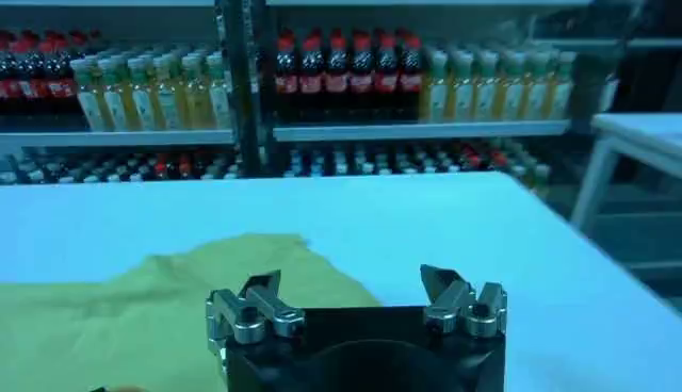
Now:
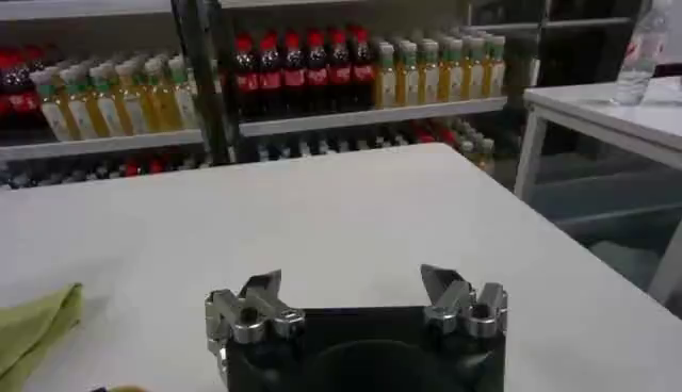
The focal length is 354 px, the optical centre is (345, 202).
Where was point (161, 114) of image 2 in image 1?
[194, 111]
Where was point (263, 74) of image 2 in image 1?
[304, 76]
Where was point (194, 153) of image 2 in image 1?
[224, 154]
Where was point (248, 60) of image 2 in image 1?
[289, 61]
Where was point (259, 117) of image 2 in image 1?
[295, 122]
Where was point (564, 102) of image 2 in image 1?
[642, 132]
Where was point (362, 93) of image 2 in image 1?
[408, 104]
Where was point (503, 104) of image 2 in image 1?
[564, 129]
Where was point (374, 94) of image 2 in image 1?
[421, 106]
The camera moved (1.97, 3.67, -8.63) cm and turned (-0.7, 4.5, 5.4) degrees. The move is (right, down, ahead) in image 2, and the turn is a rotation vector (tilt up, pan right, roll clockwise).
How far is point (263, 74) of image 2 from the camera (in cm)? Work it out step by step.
Same point in image 1: (304, 76)
Lens distortion: small
With the camera's turn undone = (304, 76) rotated by (0.7, -4.5, -5.4) degrees = (263, 75)
Parallax in y = 75 - 74 = 1 px, too small to triangulate
Depth: about 106.7 cm
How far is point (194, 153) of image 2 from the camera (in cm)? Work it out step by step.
Same point in image 1: (224, 154)
Lens distortion: small
With the camera's turn undone = (224, 154) rotated by (0.7, -4.5, -5.4) degrees = (187, 161)
Parallax in y = 161 - 153 = 8 px, too small to triangulate
Depth: about 129.9 cm
